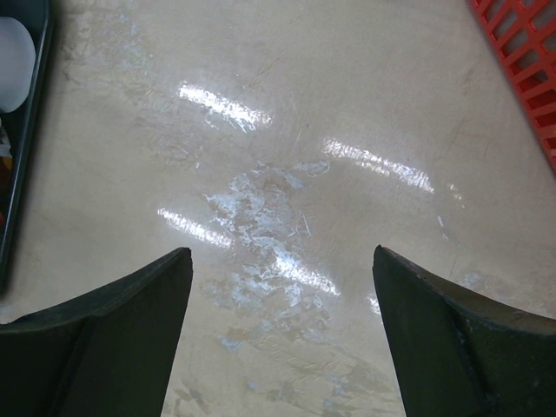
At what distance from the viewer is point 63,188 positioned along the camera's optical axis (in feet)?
1.104

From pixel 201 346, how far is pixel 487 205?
292 mm

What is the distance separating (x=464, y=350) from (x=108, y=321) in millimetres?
81

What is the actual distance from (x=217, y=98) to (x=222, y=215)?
0.343 feet

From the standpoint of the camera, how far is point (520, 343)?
0.183 feet

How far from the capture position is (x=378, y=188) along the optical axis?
0.294 meters

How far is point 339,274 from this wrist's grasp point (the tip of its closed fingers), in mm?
171

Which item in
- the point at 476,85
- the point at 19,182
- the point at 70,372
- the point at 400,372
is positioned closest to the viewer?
the point at 70,372

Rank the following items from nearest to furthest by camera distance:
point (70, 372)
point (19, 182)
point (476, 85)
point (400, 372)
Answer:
1. point (70, 372)
2. point (400, 372)
3. point (476, 85)
4. point (19, 182)

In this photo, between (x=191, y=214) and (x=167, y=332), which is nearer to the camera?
(x=167, y=332)

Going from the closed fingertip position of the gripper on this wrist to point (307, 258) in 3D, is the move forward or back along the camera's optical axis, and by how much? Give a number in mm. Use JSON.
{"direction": "forward", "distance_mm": 161}

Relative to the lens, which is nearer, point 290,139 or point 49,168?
point 290,139

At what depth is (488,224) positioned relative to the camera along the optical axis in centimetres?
28.5

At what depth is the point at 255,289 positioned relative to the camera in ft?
1.055

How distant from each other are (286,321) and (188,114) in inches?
8.32

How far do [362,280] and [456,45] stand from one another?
209 millimetres

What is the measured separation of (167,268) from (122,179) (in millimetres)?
243

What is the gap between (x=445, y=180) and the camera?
0.936 feet

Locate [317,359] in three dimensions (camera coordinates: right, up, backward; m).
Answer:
(0.031, -0.137, -0.322)

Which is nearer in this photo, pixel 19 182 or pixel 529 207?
pixel 529 207

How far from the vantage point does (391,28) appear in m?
0.276

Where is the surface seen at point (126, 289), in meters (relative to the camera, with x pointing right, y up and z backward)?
(-0.045, -0.021, -0.095)

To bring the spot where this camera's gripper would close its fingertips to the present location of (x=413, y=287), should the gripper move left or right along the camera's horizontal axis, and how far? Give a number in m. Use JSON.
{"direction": "right", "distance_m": 0.040}

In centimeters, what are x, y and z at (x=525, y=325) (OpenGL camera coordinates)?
(4.6, -2.1, -6.4)

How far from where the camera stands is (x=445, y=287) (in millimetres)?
96

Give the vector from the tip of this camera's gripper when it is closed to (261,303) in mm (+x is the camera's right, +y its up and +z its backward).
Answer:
(-20, -67, -173)

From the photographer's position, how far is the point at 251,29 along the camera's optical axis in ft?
0.959
